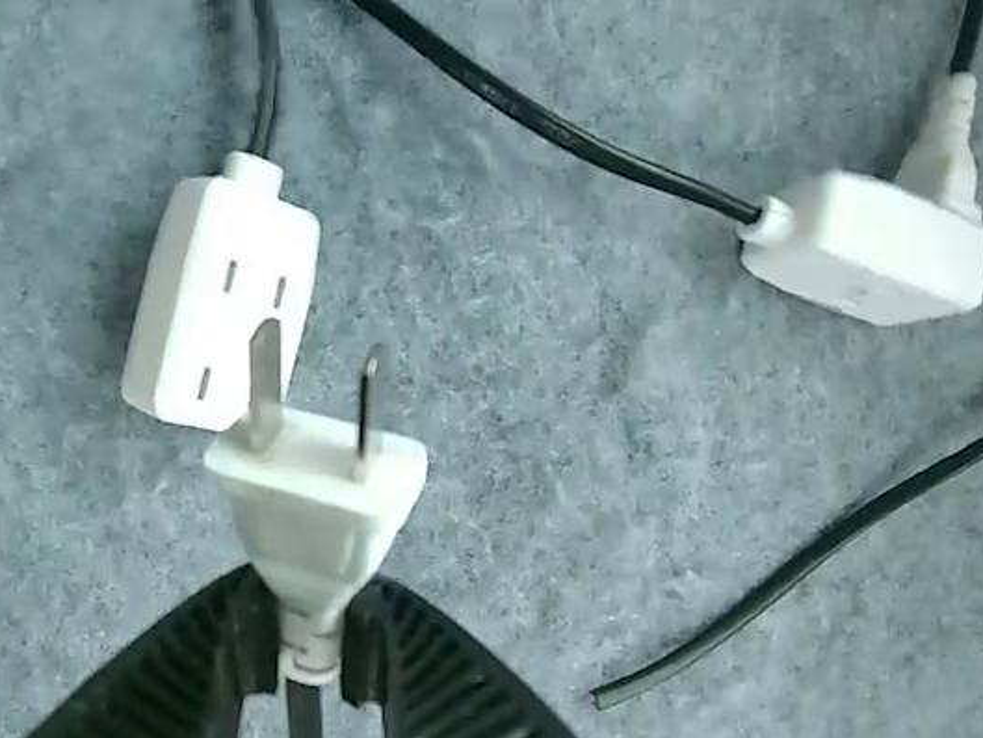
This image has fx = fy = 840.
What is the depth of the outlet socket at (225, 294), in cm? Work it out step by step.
Real size: about 6.0 cm
Opposite edges: (193, 426), (260, 158)
Size in pixels = sqrt((260 - 193)^2 + (426 - 158)^2) = 276 px
Distance from the camera = focal length * real size / size in pixels = 840 * 6.0 / 276 = 18.3 cm
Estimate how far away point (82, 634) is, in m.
0.21
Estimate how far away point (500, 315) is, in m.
0.23
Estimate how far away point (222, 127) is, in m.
0.21
